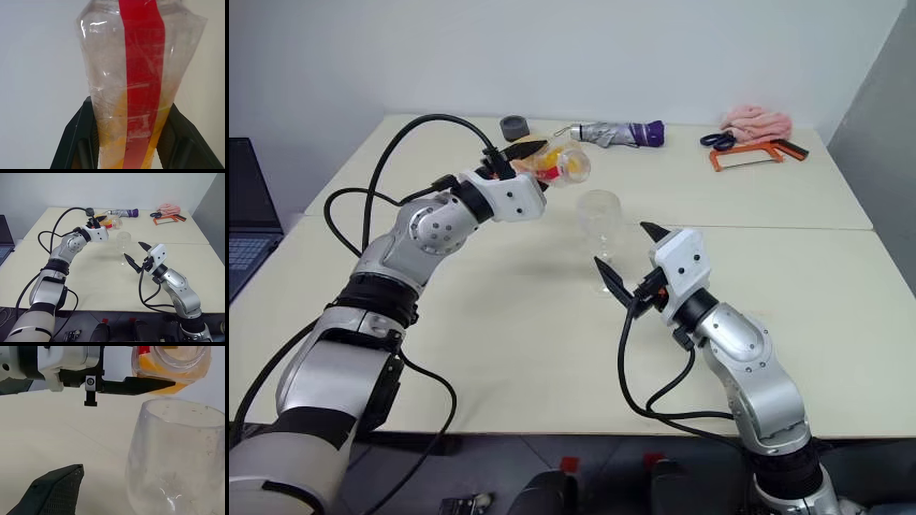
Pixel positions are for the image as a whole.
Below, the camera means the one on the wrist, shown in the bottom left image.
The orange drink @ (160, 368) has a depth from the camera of 18.0 cm.
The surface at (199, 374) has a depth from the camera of 17.6 cm.
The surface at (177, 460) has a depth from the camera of 14.4 cm.
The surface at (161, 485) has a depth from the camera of 15.4 cm.
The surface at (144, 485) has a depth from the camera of 16.0 cm.
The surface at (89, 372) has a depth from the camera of 21.5 cm.
